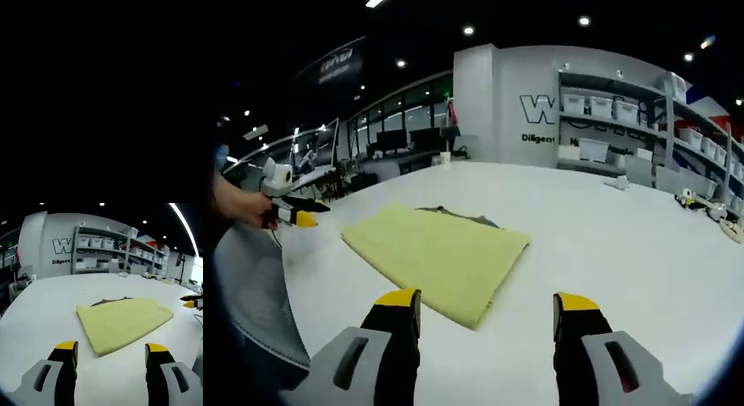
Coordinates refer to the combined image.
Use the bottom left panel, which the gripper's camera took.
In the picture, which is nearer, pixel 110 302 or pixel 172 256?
pixel 110 302

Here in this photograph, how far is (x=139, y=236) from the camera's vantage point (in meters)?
2.853

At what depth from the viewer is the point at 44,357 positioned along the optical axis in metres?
0.146

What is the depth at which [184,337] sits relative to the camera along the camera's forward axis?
0.612 ft

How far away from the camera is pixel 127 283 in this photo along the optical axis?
2.504 ft

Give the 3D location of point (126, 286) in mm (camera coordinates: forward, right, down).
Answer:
(651, 188, -137)

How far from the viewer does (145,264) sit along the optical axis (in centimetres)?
351.9

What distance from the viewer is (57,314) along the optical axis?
0.294 meters

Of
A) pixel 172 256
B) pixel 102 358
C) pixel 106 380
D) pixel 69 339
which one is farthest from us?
pixel 172 256

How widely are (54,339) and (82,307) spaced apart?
0.154 meters

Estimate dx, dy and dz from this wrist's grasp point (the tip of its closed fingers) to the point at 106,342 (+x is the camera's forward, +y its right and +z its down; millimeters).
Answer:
(75, -3, 39)

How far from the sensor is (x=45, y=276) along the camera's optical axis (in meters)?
2.144

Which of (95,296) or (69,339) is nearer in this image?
(69,339)

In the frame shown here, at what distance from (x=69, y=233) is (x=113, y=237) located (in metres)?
1.466

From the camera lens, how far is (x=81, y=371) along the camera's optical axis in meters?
0.134

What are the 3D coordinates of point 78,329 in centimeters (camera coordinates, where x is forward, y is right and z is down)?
(24.0, -6.4, 6.9)

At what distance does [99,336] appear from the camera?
0.213 m

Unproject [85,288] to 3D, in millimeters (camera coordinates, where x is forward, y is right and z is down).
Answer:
(542, -99, -94)

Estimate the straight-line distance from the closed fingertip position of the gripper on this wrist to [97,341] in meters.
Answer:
0.084

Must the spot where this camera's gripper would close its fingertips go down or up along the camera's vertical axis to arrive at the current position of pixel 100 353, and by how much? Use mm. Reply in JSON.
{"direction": "down", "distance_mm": 51}

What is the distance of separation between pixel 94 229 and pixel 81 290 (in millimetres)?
2164

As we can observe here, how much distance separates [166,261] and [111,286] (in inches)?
205.03

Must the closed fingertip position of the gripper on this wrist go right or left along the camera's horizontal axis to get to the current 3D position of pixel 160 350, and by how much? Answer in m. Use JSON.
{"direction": "right", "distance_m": 0.052}

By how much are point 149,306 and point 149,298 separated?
0.093m

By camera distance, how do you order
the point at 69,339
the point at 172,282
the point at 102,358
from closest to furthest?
the point at 102,358, the point at 69,339, the point at 172,282

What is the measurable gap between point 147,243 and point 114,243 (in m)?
2.061

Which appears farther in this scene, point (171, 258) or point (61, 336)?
point (171, 258)
